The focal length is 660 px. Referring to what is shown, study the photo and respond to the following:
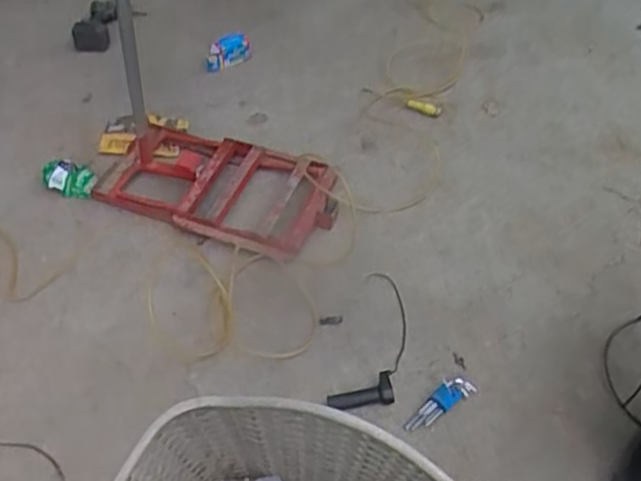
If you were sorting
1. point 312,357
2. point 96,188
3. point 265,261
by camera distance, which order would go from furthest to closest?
point 96,188
point 265,261
point 312,357

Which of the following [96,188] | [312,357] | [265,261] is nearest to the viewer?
[312,357]

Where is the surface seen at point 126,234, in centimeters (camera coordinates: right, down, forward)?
(-50.3, -1.4, 171.7)

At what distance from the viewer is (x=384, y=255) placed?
5.394 ft

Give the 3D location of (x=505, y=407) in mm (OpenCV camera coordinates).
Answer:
(382, 343, 1365)

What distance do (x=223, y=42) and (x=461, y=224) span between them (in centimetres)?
107.4

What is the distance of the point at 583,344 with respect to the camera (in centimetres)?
144.4

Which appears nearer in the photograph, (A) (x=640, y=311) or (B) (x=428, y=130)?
(A) (x=640, y=311)

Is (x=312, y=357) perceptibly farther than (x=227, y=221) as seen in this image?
No

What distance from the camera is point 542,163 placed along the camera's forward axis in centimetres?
189.1

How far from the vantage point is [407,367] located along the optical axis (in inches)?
56.01

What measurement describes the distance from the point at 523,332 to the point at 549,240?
0.303m

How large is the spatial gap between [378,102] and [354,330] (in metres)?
0.846

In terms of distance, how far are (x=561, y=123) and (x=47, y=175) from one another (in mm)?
1463

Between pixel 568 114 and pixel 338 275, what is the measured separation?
3.091 ft

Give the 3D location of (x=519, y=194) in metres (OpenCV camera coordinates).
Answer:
(0.543, -0.127, 1.806)

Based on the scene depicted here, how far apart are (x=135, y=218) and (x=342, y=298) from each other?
0.584 m

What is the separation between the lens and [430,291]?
1578 mm

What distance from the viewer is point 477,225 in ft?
5.624

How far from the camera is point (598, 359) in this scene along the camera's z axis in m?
1.418

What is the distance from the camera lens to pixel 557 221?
1728 millimetres

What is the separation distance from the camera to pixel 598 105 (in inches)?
80.78

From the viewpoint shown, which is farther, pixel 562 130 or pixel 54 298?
pixel 562 130
